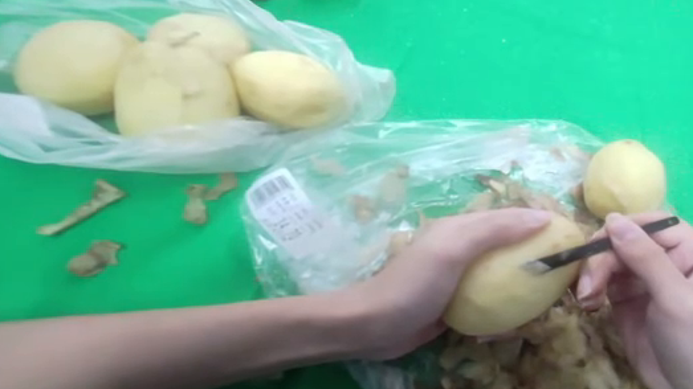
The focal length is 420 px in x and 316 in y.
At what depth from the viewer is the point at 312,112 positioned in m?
0.285

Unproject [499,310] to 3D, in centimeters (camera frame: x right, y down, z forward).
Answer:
(6.4, 6.6, 17.1)

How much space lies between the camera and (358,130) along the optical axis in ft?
0.860

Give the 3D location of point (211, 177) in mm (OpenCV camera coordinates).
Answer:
(-73, -15, 289)

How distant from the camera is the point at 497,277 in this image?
0.169 m

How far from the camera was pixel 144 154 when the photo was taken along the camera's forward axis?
23.0cm

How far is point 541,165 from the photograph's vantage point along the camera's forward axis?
0.964 ft

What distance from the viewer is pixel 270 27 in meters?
0.307

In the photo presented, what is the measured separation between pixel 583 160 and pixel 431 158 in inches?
4.87

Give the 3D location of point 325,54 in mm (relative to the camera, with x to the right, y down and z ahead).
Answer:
(-12, -125, 294)

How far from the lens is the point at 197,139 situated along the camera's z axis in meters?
0.236

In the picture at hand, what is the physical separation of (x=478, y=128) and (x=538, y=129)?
5.6cm

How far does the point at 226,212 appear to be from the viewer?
27.2 centimetres

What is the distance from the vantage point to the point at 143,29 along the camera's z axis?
1.042 feet

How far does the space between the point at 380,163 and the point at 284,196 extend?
2.57 inches
